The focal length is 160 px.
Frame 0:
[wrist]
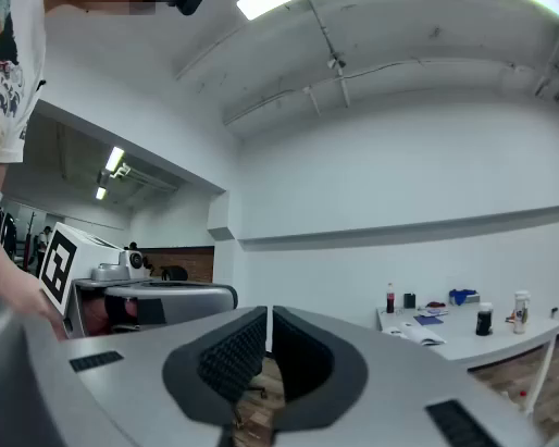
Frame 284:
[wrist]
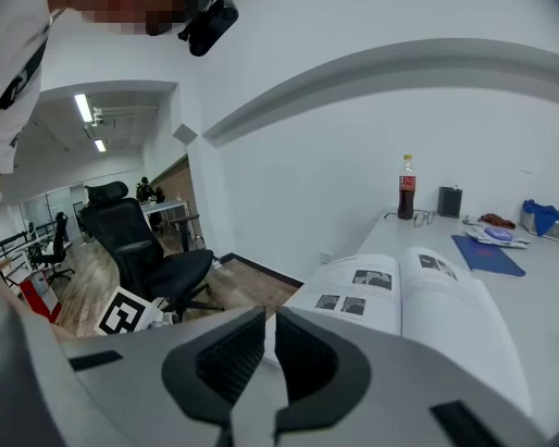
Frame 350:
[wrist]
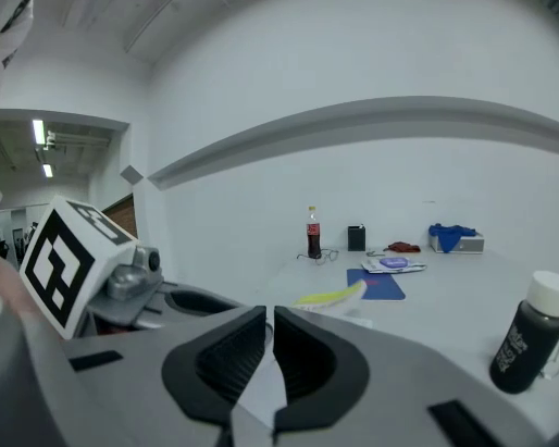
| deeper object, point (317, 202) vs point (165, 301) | point (317, 202) |
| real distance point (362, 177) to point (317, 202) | 0.30 meters |
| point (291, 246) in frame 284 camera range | 1.34 meters |
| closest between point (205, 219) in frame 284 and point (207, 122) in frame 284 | point (207, 122) in frame 284 |
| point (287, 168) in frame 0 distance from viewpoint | 2.03 meters |
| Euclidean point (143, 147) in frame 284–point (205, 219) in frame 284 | 5.07 meters |
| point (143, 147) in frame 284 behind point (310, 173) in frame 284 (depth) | 3.23 meters |
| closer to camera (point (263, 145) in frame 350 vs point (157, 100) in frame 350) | point (263, 145) in frame 350 |
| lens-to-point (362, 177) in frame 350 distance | 0.85 meters |
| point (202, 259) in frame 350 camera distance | 1.43 meters |
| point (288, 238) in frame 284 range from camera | 1.33 meters |
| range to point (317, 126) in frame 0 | 1.97 meters |
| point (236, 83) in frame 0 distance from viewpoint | 1.75 meters |
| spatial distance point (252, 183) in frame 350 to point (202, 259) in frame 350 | 0.88 meters |
